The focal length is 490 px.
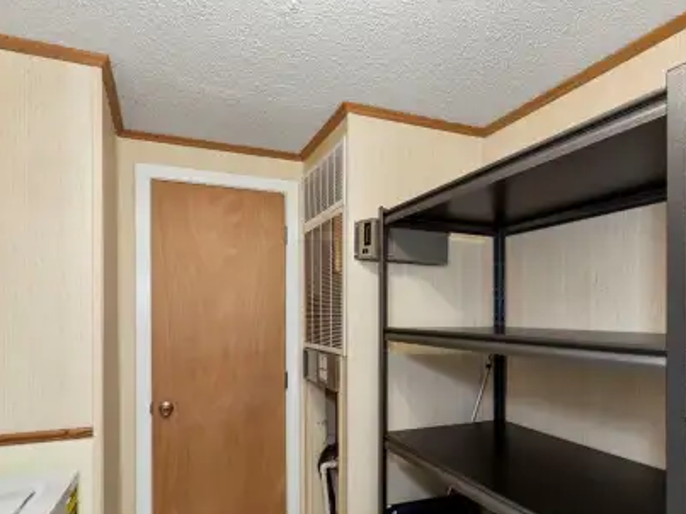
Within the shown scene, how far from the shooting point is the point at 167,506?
238 cm

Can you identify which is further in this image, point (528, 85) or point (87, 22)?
point (528, 85)

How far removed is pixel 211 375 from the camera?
249 centimetres

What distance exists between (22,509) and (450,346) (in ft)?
3.99

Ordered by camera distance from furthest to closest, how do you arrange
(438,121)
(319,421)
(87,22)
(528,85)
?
(319,421), (438,121), (528,85), (87,22)

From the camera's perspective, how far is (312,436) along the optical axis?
8.51 feet

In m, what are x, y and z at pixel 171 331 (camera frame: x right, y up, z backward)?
(-0.84, -0.37, -2.45)

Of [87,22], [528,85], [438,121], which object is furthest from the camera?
[438,121]

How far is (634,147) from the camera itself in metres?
1.06

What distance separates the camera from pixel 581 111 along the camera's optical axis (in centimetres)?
174

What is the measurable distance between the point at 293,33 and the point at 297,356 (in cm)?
163

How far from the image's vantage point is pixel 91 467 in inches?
63.8

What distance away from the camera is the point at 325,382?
225cm

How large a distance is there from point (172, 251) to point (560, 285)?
180 centimetres

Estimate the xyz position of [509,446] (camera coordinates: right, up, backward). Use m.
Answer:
(0.60, -0.68, -1.66)

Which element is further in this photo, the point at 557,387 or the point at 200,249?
the point at 200,249

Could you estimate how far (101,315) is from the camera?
1.68 meters

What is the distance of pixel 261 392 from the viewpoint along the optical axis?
8.39ft

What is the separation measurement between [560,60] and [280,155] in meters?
1.51

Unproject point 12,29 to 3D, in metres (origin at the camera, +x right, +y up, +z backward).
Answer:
(-0.99, 0.68, -1.60)

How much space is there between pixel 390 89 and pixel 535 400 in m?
1.35

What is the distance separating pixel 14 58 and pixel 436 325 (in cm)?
178
